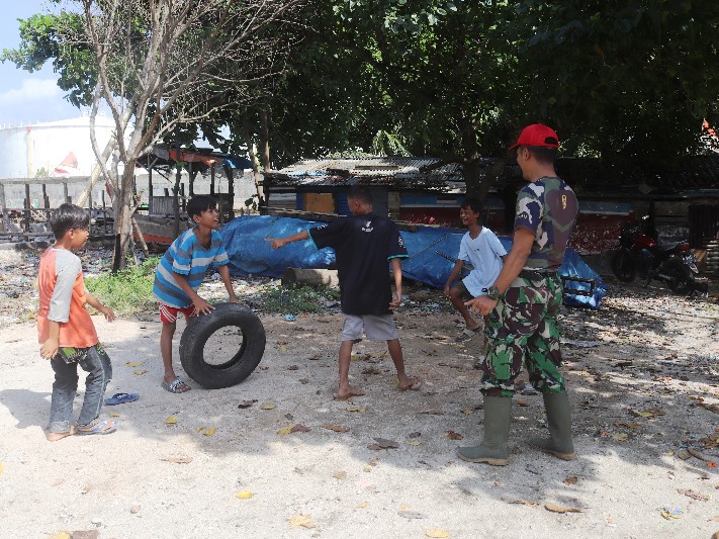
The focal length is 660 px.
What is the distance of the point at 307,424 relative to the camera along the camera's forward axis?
4.83m

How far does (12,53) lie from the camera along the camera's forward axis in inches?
850

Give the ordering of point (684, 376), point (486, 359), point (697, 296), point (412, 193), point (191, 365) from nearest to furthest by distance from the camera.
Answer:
point (486, 359)
point (191, 365)
point (684, 376)
point (697, 296)
point (412, 193)

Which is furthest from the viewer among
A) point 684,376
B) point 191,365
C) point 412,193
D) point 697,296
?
point 412,193

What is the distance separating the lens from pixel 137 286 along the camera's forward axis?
10844 mm

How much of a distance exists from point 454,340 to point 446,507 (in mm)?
4367

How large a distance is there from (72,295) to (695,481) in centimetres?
404

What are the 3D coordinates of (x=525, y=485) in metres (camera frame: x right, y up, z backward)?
(0.95, -1.24, -3.82)

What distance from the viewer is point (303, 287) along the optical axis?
430 inches

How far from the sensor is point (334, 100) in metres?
18.9

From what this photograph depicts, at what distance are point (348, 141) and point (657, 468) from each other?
63.6ft

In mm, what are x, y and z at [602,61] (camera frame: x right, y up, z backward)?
(2705, 2323, -7459)

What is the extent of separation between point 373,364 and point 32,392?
305 cm

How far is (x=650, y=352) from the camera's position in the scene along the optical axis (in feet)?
24.6

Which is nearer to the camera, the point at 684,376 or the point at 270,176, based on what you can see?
the point at 684,376

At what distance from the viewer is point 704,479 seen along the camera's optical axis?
3.93 meters

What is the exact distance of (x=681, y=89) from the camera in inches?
430

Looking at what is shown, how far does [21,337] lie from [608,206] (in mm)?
13419

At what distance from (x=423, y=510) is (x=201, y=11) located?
11.4 m

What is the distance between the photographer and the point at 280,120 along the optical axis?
20.9 m

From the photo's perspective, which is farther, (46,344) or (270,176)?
(270,176)

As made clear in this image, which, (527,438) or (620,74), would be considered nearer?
(527,438)

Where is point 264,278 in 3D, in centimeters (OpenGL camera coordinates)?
(-187, -18, -1305)
